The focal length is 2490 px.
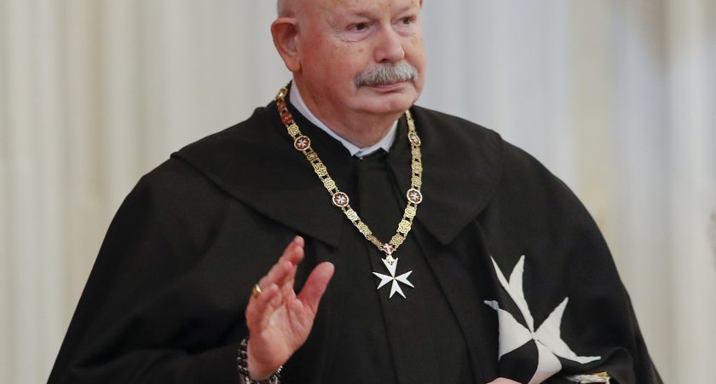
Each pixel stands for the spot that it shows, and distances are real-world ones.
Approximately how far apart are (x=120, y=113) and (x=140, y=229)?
3.52m

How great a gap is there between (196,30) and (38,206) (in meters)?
1.09

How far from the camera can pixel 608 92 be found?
11.1m

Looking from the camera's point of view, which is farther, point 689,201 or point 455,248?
point 689,201

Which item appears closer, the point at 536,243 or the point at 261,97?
the point at 536,243

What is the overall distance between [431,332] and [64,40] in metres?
3.83

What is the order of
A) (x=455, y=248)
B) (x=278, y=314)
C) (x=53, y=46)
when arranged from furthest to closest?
1. (x=53, y=46)
2. (x=455, y=248)
3. (x=278, y=314)

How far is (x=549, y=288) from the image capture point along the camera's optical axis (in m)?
7.11

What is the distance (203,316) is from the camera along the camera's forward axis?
636 cm

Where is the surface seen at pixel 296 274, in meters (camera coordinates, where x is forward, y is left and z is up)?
(6.58, 0.16, -0.22)

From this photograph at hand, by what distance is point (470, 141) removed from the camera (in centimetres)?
750

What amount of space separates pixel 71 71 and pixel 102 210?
59 cm

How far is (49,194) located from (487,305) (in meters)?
3.47

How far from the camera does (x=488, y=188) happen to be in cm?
721

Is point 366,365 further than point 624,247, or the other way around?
point 624,247

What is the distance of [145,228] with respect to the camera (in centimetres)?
664

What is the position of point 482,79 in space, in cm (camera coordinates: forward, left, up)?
(1098, -55, 50)

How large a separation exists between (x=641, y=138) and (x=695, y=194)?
0.36 meters

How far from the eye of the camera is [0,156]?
9.72m

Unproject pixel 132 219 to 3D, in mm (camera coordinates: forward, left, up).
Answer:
(6746, 612, -75)

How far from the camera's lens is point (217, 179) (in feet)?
22.4

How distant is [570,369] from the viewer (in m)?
6.72

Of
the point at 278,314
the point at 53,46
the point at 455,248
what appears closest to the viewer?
the point at 278,314
